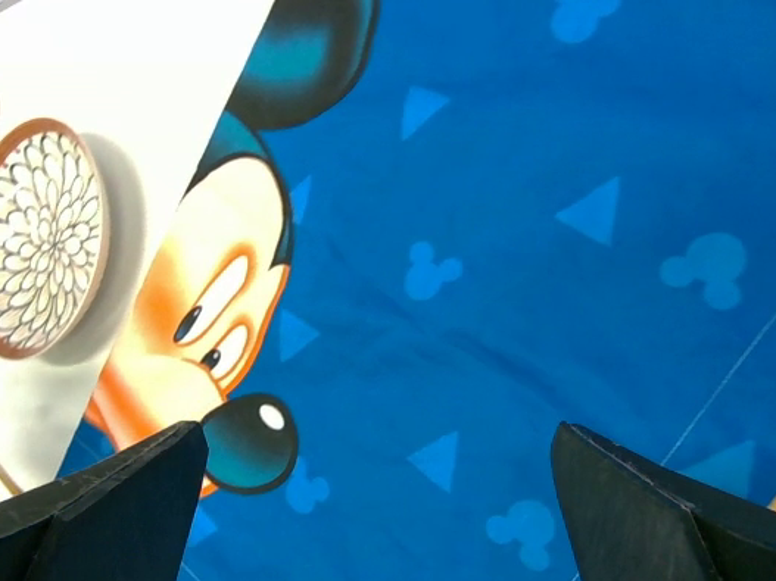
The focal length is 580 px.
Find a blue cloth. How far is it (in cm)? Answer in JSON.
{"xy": [575, 206], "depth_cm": 29.1}
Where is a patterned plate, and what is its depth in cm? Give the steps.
Location: (34, 243)
Edge pixels: (15, 357), (56, 121)
Size in pixels = √((56 − 15)² + (357 − 121)²) = 240 px
True size ≈ 20.1 cm
Depth = focal length × true size ÷ size in pixels = 580 × 20.1 ÷ 240 = 48.6 cm
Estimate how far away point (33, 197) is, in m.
0.538
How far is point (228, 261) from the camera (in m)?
0.406
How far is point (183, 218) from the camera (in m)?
0.434
